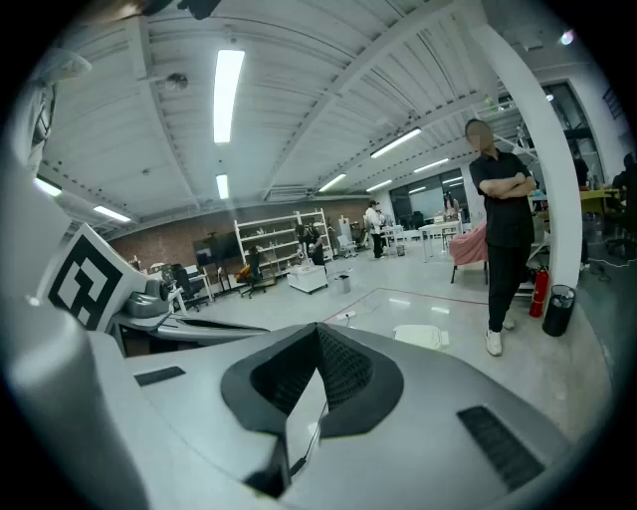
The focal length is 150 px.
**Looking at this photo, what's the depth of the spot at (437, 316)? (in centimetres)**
Around 119.6 centimetres.

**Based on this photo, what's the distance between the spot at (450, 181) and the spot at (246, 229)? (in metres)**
Around 7.056 metres.

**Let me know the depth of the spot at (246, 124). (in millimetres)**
Around 1617 millimetres.

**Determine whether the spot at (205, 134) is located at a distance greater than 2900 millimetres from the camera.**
No.

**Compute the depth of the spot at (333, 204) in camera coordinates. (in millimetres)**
Around 5851 millimetres.

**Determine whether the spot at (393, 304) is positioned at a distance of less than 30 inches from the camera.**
No.

